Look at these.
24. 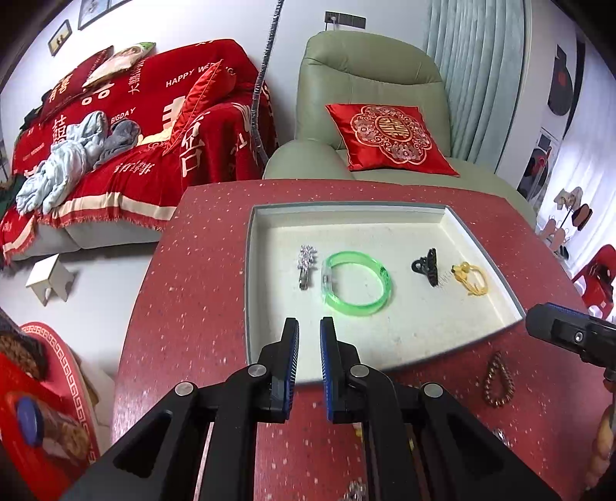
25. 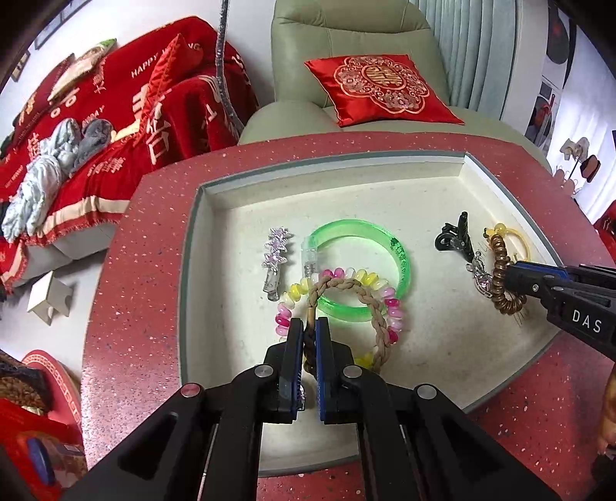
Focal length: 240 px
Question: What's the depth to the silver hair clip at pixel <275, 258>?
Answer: 166 millimetres

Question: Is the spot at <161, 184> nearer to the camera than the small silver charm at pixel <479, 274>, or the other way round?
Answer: the small silver charm at pixel <479, 274>

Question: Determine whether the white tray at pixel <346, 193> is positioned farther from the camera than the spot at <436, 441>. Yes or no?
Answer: yes

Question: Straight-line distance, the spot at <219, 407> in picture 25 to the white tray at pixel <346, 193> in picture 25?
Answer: 200 millimetres

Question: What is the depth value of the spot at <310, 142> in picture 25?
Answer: 290 millimetres

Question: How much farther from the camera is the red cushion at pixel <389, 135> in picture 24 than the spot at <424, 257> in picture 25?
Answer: 528 millimetres

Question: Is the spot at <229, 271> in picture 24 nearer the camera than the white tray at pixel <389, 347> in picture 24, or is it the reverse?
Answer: the white tray at pixel <389, 347> in picture 24

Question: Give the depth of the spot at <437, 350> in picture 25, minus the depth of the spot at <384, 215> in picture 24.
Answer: -191 millimetres

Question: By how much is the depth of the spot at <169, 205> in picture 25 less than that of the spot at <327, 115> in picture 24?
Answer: 608 millimetres

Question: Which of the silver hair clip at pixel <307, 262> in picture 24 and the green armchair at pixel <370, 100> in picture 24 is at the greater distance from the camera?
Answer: the green armchair

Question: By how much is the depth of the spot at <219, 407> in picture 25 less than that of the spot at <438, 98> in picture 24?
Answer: 789 millimetres

